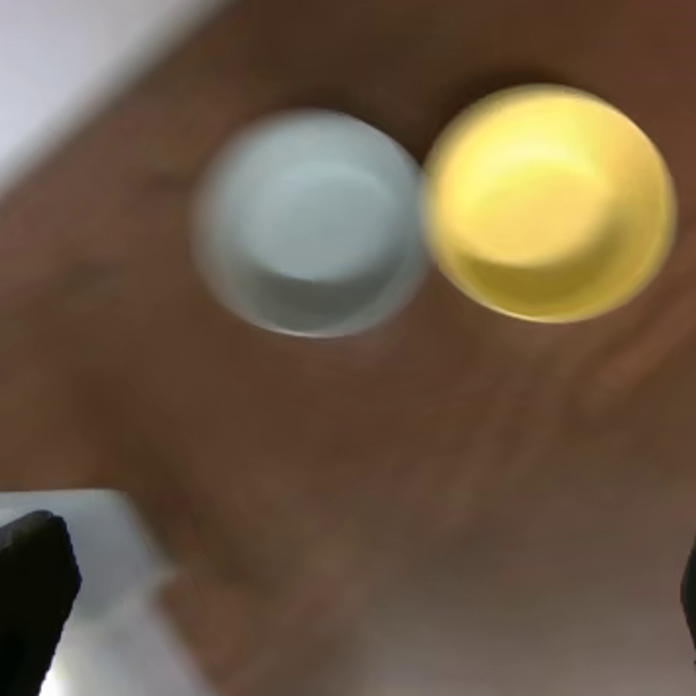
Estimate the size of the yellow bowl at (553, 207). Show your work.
Actual span ~ 12.5 cm
Edge pixels: (427, 203), (673, 203)
Span in pixels = 673 - 427 = 246 px
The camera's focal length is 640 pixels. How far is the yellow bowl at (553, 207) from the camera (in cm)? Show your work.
Distance = focal length * actual span / span in pixels = 640 * 12.5 / 246 = 32.5 cm
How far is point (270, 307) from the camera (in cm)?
36.5
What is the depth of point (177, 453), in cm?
36.8
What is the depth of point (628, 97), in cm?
34.7
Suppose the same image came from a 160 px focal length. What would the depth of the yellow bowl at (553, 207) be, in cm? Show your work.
Distance = focal length * actual span / span in pixels = 160 * 12.5 / 246 = 8.1 cm
